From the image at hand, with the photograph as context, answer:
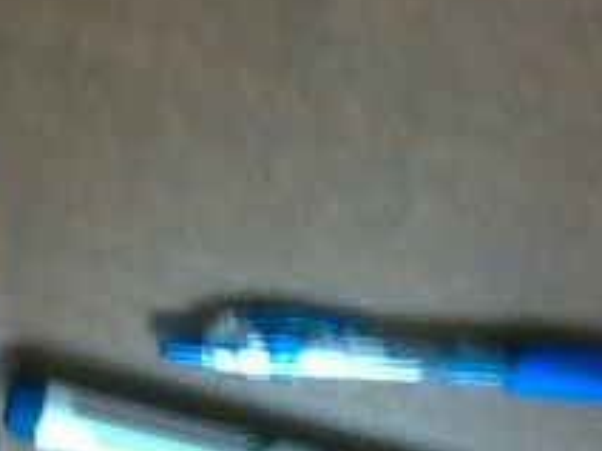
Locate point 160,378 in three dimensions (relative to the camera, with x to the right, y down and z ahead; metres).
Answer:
(-0.037, 0.040, 0.240)

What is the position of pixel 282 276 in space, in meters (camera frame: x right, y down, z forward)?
(-0.006, 0.013, 0.243)

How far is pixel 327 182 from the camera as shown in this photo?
0.241 meters

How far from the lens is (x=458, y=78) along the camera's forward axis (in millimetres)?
245

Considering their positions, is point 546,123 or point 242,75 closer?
point 242,75

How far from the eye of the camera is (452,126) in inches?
9.72

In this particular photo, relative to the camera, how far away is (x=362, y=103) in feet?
0.787

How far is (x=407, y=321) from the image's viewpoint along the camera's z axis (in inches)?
9.99

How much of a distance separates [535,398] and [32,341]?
0.439 ft

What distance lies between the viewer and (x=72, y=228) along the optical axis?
22.7cm

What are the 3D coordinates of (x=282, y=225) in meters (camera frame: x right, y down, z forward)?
(-0.006, 0.000, 0.240)

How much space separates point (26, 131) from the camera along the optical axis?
219 mm

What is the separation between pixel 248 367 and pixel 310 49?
81 millimetres

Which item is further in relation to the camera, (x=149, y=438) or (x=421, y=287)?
(x=421, y=287)

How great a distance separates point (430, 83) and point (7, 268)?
11.5cm

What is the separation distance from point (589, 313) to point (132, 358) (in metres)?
0.120

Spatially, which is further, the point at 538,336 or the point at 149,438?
the point at 538,336

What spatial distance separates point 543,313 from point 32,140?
0.459 ft

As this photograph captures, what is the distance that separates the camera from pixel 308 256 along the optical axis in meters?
0.244

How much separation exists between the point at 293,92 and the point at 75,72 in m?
0.054

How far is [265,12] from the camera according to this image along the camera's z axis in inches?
9.04
